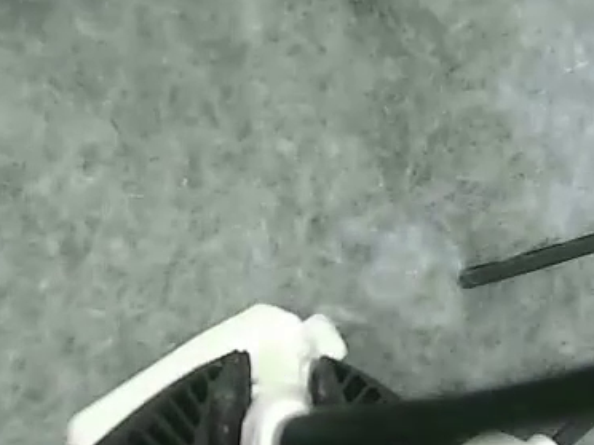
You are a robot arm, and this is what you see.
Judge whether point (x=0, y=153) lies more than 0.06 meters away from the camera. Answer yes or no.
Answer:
yes
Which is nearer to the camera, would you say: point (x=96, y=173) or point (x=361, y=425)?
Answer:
point (x=361, y=425)
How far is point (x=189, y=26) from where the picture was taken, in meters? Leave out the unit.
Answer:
0.147
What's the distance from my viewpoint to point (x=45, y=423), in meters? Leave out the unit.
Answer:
0.144
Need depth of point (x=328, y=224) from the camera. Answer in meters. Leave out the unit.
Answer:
0.159
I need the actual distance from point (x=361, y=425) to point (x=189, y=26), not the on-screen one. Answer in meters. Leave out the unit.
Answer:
0.087
